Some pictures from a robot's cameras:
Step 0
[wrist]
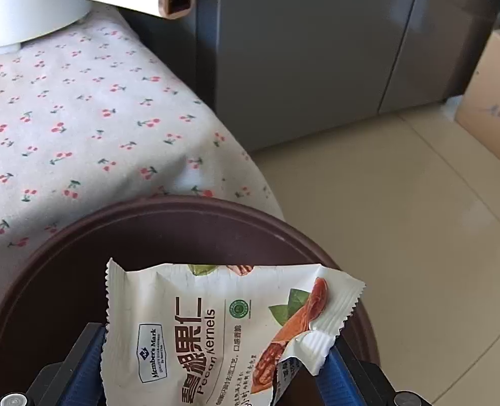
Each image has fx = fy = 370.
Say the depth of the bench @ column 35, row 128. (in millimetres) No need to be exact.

280

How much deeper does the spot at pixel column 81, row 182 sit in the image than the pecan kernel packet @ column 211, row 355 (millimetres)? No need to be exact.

152

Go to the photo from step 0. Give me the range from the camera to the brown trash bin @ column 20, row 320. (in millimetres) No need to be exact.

217

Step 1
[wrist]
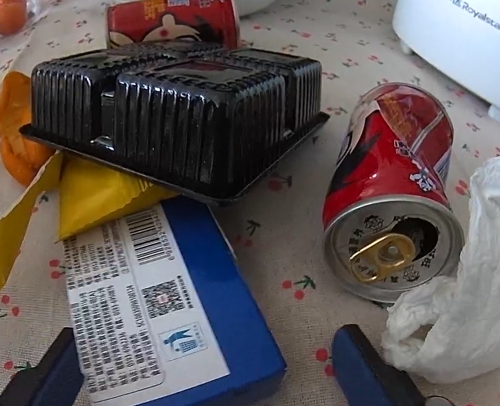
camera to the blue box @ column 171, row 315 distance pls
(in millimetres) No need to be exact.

106

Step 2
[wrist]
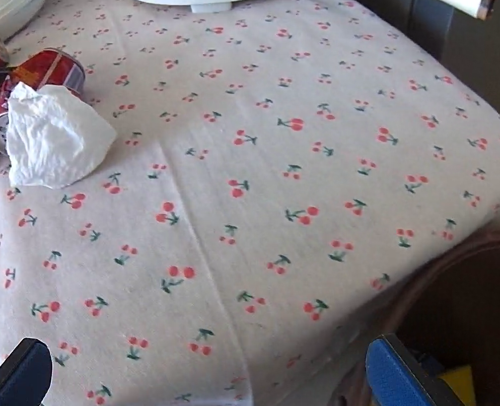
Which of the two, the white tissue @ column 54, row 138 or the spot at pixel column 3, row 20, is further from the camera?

spot at pixel column 3, row 20

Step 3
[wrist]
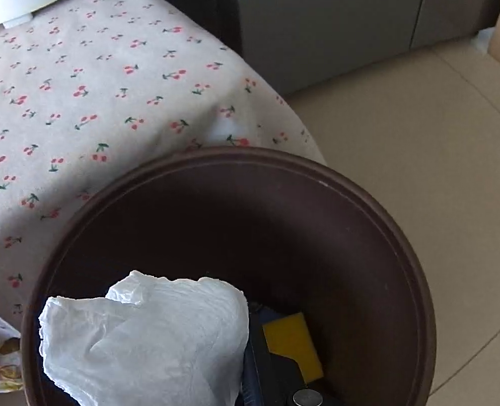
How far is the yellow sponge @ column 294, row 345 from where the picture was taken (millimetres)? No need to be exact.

412

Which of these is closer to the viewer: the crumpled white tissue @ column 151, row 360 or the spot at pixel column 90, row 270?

crumpled white tissue @ column 151, row 360

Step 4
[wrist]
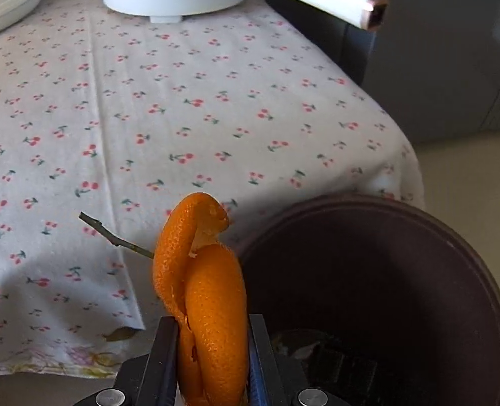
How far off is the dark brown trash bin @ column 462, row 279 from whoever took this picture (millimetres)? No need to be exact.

299

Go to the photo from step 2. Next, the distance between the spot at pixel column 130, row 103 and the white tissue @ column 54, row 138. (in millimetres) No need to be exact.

83

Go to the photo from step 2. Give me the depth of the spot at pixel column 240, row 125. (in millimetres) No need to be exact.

253

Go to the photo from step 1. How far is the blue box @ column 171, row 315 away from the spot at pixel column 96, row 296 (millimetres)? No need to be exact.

25

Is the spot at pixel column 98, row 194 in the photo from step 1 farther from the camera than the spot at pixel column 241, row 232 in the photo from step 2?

no

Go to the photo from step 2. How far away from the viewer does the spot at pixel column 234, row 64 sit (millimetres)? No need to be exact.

297

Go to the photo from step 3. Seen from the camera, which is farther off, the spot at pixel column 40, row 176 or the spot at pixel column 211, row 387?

spot at pixel column 40, row 176

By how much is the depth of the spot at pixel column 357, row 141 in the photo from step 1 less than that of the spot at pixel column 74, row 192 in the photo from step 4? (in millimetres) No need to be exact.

132

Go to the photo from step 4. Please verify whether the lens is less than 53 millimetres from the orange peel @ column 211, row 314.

no

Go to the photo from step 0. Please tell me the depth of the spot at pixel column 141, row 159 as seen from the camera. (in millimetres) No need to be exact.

265

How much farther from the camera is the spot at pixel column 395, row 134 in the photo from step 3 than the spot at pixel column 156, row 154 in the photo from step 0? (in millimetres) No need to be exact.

374

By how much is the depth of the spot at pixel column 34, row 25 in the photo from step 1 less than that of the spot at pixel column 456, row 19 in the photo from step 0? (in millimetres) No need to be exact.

404

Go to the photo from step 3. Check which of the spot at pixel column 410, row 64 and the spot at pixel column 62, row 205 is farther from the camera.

spot at pixel column 410, row 64

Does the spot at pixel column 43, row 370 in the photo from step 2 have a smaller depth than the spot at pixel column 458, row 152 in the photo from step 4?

yes

